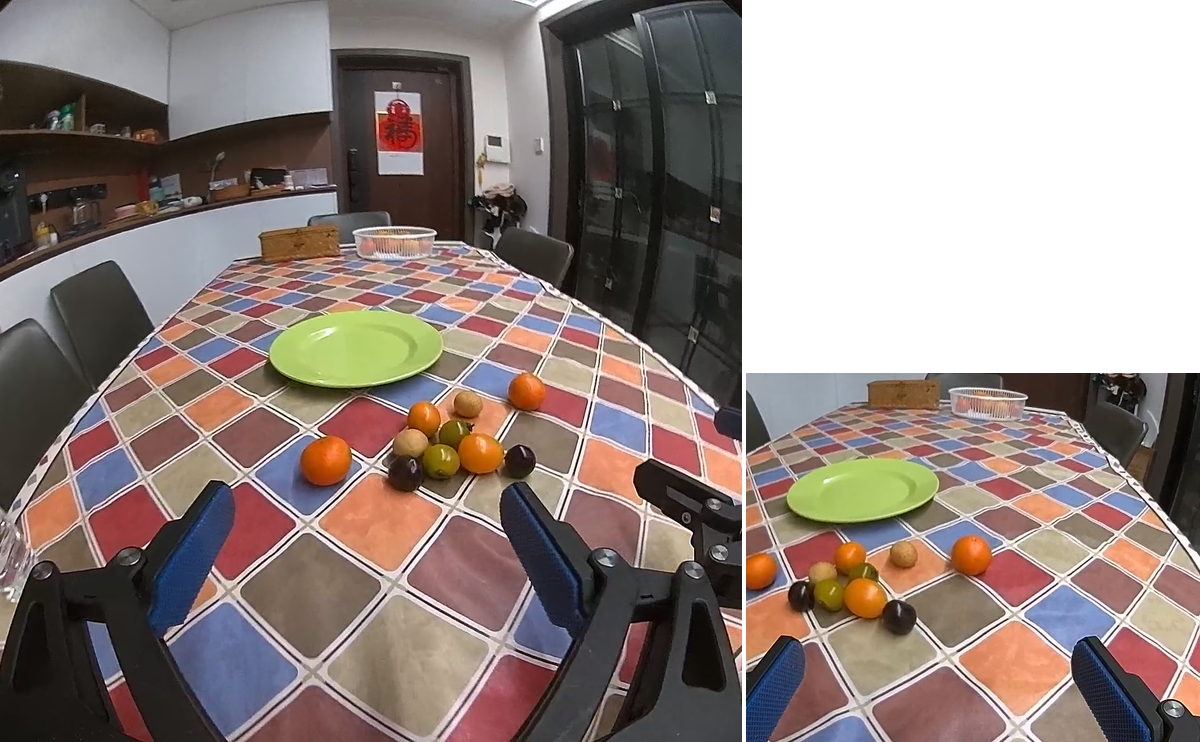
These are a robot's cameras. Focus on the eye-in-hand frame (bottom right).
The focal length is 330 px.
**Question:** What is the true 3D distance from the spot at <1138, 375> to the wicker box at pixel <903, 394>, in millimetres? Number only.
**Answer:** 1821

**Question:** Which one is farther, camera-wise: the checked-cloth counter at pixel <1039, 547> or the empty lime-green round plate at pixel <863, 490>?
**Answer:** empty lime-green round plate

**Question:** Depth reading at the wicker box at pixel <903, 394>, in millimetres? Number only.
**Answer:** 1005

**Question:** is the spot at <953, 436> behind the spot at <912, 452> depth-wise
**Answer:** yes

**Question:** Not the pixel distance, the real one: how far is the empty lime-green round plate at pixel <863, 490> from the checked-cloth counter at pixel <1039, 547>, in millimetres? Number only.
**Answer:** 267

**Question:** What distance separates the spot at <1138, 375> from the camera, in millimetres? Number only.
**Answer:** 1852

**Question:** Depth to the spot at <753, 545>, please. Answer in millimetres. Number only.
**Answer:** 330

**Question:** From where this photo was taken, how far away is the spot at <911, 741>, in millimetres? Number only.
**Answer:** 181

